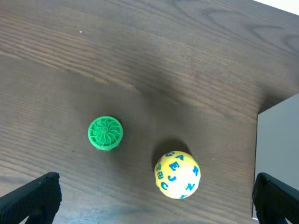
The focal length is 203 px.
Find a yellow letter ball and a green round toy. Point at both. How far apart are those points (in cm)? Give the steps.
Yellow letter ball: at (178, 174), depth ≈ 26.3 cm
Green round toy: at (104, 133), depth ≈ 30.3 cm
Gap across the image ≈ 11.6 cm
Depth gap = 30.3 - 26.3 = 4.0 cm
Straight-line distance = sqrt(gap across the image^2 + depth gap^2) = sqrt(11.6^2 + 4.0^2) = 12.3 cm
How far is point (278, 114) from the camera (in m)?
0.336
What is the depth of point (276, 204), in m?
0.073
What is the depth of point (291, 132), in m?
0.292
